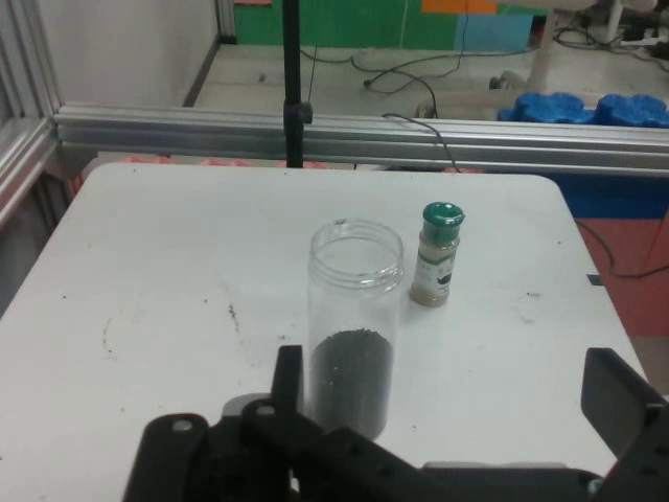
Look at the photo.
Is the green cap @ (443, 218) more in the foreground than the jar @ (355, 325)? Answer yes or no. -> No
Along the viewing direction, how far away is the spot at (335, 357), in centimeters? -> 43.7
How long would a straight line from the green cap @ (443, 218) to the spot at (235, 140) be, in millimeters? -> 532
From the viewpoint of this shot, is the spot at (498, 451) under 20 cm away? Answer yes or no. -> No
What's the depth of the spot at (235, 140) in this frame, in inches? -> 39.9
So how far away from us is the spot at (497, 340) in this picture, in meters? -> 0.592
